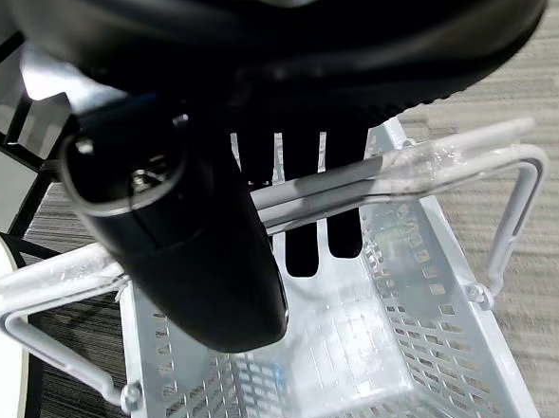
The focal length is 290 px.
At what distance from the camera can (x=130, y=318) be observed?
21.6 centimetres

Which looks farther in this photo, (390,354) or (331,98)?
(390,354)

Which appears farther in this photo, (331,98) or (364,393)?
(364,393)

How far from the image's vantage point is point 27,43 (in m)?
0.049

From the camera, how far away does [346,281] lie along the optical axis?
43.8 cm

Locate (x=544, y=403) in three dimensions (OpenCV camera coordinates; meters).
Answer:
(0.443, 0.326, 0.462)

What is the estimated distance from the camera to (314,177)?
0.351 feet

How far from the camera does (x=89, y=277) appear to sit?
0.361ft

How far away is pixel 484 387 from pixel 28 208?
1281mm

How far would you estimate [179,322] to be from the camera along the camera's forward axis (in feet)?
0.213

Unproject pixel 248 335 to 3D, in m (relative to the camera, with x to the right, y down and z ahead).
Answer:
(-0.008, 0.032, 0.072)

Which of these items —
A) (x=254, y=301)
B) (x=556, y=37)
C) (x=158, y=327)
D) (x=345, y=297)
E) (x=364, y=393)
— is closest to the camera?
(x=254, y=301)

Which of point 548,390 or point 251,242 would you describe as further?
point 548,390

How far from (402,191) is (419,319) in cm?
22.6

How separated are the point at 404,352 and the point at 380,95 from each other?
14.17 inches

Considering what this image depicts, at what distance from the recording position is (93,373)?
7.04 inches

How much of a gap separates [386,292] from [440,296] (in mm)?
133

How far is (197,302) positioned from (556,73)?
1.051m

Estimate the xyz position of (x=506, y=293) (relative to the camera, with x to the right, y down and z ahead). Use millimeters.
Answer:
(436, 162, 548)

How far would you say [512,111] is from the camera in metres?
0.722

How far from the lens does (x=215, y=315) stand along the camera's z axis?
2.53 inches

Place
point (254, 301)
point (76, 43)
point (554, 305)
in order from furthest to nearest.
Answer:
point (554, 305)
point (254, 301)
point (76, 43)

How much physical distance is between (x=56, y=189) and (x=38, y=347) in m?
1.147
